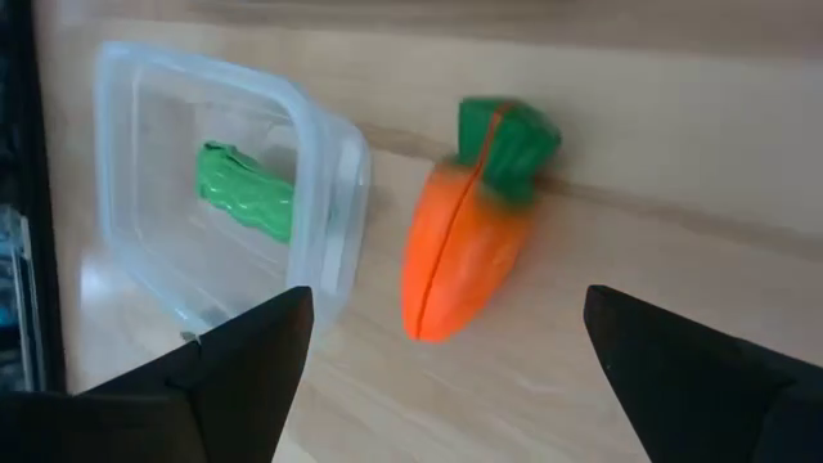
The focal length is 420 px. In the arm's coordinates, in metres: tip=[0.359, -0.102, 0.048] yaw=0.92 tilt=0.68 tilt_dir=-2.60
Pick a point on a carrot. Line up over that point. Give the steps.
Carrot: pixel (466, 251)
Where the gripper would land: (500, 287)
Offset right in the picture ≈ -0.007 m
Offset up in the picture ≈ 0.012 m
Picture right, in the arm's axes = (cos(yaw), sin(yaw)) = (cos(0.92), sin(0.92)) = (0.606, 0.796)
Picture up, in the arm's axes = (-sin(yaw), cos(yaw)) = (-0.796, 0.606)
Move = offset right × picture right + offset up × picture up = -0.007 × (0.606, 0.796) + 0.012 × (-0.796, 0.606) = (-0.014, 0.002) m
Target = tip + move = (0.359, -0.102) + (-0.014, 0.002) = (0.345, -0.100) m
Distance to move = √((-0.014)² + 0.002²) = 0.014 m
Lined up to begin with (within 0.02 m)? 0.014 < 0.02, so yes
